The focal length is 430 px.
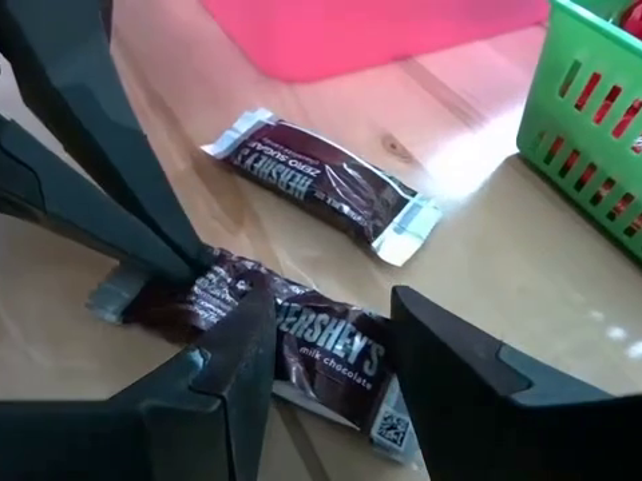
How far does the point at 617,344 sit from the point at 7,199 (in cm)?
15.8

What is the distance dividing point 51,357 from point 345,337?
7.3cm

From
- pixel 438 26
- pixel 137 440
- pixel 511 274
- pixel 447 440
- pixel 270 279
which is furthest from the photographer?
pixel 438 26

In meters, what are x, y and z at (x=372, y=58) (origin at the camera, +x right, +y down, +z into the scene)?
(0.023, -0.082, 0.195)

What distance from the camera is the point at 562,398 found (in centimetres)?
5.9

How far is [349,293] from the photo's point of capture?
12.6cm

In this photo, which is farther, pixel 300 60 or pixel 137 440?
pixel 300 60

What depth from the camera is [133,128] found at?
97 millimetres

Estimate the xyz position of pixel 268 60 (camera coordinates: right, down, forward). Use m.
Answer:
(-0.022, -0.074, 0.177)

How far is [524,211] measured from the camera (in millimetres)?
154

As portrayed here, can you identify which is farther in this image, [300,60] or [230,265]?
[300,60]

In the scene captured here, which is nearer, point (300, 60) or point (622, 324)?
point (622, 324)

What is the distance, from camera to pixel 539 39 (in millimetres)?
233

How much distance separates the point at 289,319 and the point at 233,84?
11.5 cm

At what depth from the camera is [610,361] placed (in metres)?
0.123

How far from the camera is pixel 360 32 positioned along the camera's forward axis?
18.1cm

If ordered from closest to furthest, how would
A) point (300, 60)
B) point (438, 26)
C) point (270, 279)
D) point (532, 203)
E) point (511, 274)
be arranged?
point (270, 279), point (511, 274), point (532, 203), point (300, 60), point (438, 26)

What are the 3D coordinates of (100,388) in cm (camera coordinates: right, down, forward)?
(-5.3, 3.5, 10.1)

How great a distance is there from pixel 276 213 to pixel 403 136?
0.211ft

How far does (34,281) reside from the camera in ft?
0.377

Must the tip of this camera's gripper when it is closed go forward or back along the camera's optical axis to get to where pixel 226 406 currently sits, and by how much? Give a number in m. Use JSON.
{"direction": "back", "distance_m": 0.051}

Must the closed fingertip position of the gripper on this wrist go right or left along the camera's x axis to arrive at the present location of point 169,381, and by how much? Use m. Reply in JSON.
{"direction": "left", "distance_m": 0.027}

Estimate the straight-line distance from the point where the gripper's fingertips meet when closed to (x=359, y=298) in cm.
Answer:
1.6

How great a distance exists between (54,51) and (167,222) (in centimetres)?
4.2

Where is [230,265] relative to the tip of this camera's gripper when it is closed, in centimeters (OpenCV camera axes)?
(-2.9, -1.1, 0.4)

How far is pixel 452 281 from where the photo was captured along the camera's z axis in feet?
0.435

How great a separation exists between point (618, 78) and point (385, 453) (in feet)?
0.382
